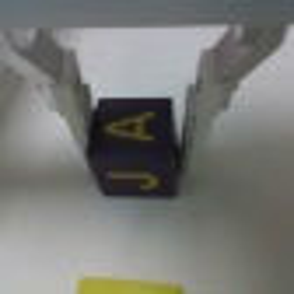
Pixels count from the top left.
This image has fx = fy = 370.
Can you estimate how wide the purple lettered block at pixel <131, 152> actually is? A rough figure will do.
The real width of the purple lettered block at pixel <131, 152> is roughly 3 centimetres.

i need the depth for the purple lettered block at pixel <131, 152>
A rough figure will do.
In camera coordinates, the purple lettered block at pixel <131, 152> has a depth of 15 centimetres.

